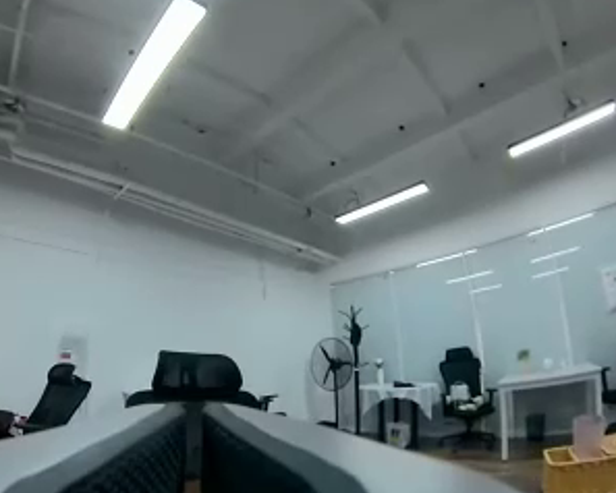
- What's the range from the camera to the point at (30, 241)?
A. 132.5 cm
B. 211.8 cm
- B
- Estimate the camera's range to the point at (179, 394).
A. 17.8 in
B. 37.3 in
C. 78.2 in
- B
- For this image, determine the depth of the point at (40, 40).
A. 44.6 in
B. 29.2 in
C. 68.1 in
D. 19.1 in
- C
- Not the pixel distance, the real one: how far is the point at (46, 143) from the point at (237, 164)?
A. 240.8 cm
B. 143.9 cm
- A
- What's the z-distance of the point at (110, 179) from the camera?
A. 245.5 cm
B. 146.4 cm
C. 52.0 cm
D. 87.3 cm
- A
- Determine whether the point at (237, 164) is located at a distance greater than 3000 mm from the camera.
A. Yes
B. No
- A
